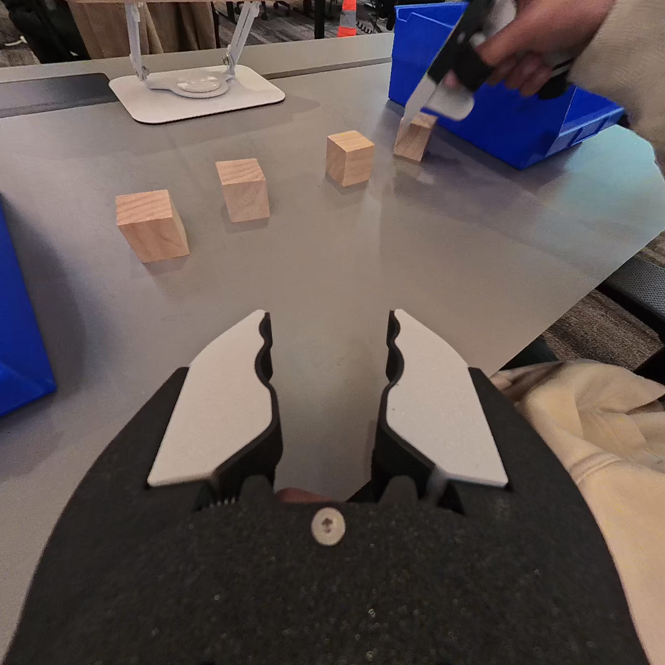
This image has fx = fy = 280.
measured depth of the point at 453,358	94mm.
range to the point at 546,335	1155mm.
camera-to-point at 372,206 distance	307mm.
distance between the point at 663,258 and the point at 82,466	2352mm.
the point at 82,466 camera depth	155mm.
